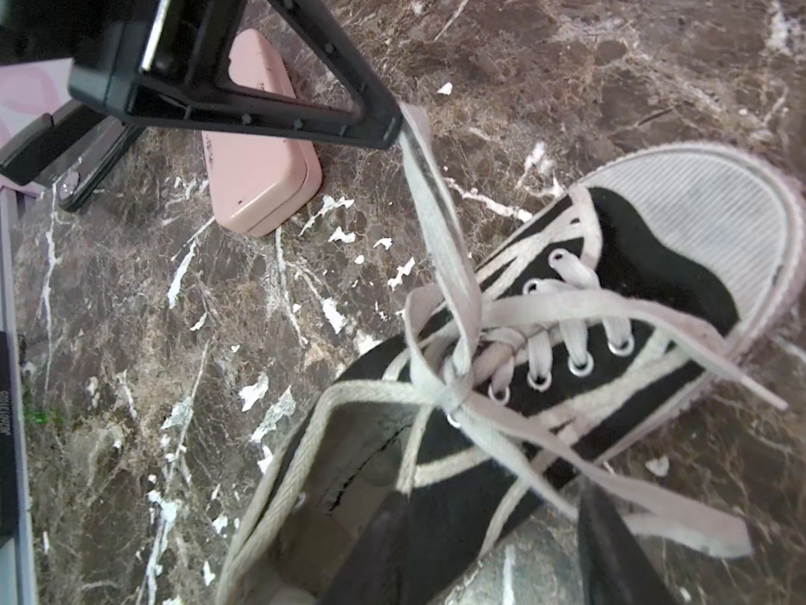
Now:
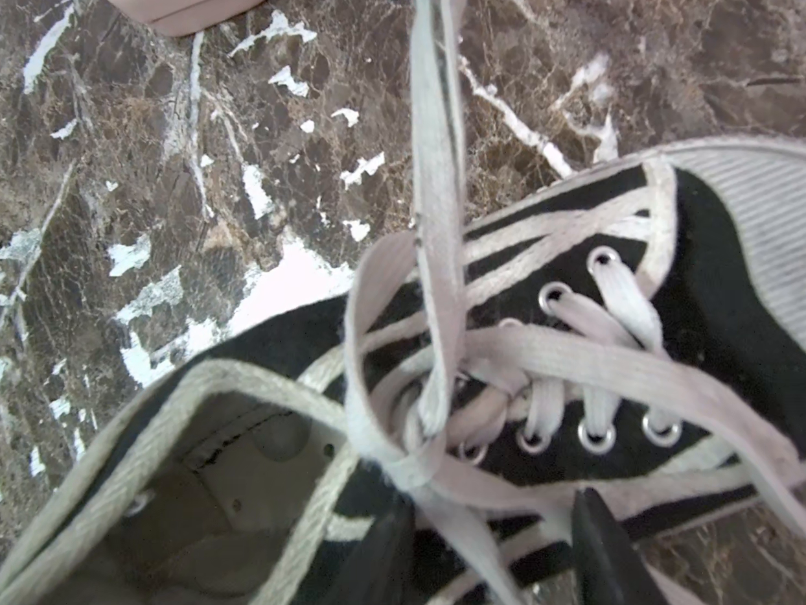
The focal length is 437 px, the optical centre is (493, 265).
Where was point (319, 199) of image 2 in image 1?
[376, 304]
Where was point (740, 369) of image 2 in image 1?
[665, 291]
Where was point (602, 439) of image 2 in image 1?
[585, 366]
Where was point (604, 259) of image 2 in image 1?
[558, 256]
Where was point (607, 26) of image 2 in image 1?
[537, 125]
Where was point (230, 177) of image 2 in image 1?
[314, 312]
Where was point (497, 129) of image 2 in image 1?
[484, 213]
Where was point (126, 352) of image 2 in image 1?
[261, 463]
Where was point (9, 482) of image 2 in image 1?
[190, 598]
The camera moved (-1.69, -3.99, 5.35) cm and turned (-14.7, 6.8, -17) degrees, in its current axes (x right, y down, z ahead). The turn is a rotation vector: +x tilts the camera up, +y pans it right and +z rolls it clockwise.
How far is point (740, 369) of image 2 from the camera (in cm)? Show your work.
In image 1: (665, 291)
Lens distortion: small
Without the rotation = (665, 291) rotated by (14.7, -6.8, 17) degrees = (610, 221)
Parallax in y = 221 - 369 = -148 px
Pixels from centre = 221 - 265 = -44 px
Depth = (focal length × move down - pixels from centre × move ahead) / parallax = (437 × (-3.99) - (-44) × 5.35) / (-148) = (-1743.63 - (-235.4)) / (-148) = -1508.23 / (-148) = 10.2 cm
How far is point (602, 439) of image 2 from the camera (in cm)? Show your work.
In image 1: (585, 366)
Lens distortion: small, but non-square pixels can throw off triangulation
Depth by eye ≈ 10.2 cm
